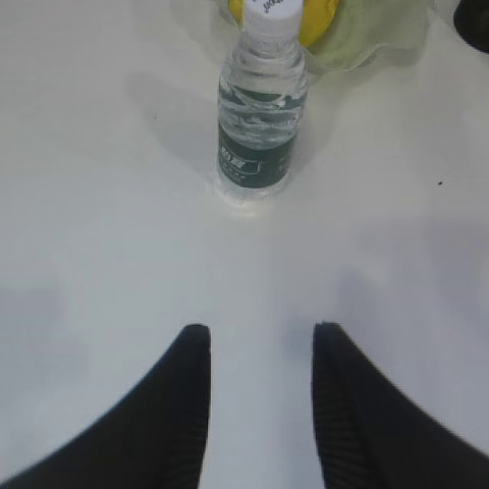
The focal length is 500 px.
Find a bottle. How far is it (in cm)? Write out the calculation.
Location: (263, 82)
Endpoints: (218, 99), (305, 100)
Span in the image = √((305 - 218)² + (100 - 99)²) = 87 px
Real span ≈ 5.5 cm
Depth = focal length · real span / span in the image = 500 · 5.5 / 87 = 31.6 cm
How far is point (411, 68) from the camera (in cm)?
48.5
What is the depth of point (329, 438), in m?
0.100
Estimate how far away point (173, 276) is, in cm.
37.9
